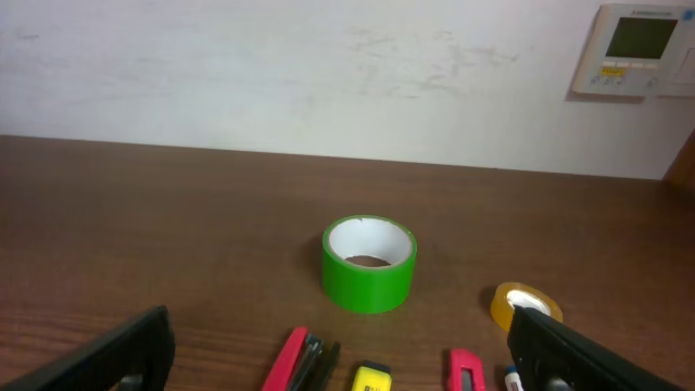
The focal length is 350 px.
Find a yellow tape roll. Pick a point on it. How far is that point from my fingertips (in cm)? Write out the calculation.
Where the fingertips would meet: at (343, 323), depth ≈ 9.5 cm
Yellow tape roll: at (515, 293), depth ≈ 32.5 cm
Ahead = object depth - fingertip depth = 32.5 - 9.5 = 23.0 cm
Right of the fingertips ≈ 15.9 cm
Down from the fingertips ≈ 5.8 cm
Distance = √(ahead² + right² + down²) = √(23.0² + 15.9² + 5.8²) = 28.6 cm
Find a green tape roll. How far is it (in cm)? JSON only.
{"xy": [367, 289], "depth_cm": 30.3}
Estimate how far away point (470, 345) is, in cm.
29.3
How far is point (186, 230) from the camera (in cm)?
41.5
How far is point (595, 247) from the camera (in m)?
0.433
